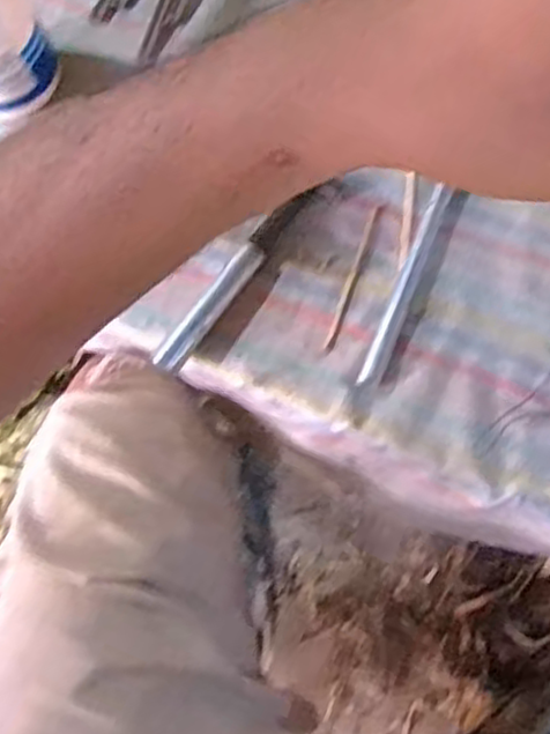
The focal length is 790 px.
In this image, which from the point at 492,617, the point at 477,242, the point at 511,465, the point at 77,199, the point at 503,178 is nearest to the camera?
the point at 503,178

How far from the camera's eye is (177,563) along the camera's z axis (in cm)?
51.5

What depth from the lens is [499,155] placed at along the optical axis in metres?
0.170

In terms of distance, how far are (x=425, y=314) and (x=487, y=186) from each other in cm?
30.7

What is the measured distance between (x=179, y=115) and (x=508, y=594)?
0.847 metres

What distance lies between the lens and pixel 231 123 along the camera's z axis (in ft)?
0.584

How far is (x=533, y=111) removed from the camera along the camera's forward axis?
15.9 cm

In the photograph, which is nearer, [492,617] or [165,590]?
[165,590]

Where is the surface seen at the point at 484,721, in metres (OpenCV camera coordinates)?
(0.229, 0.374, 0.878)

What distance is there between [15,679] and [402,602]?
0.514m

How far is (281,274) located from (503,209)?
150 mm

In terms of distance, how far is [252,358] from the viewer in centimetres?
48.8

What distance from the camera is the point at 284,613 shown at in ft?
3.180

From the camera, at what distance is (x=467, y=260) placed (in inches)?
19.31

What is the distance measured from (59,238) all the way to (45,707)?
35.9 centimetres

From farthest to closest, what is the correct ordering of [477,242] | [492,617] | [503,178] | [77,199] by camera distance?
[492,617], [477,242], [77,199], [503,178]

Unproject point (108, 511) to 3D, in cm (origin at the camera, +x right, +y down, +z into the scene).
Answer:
(-10.2, 8.7, 52.5)

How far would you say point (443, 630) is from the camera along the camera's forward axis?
0.918m

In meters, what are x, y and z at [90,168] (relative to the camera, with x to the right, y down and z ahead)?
(-0.044, -0.049, 0.195)

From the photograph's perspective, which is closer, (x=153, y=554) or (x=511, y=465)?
(x=511, y=465)

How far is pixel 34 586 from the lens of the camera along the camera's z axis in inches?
20.19

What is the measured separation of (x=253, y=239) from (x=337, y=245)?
54 millimetres

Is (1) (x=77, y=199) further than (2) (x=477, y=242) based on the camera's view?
No
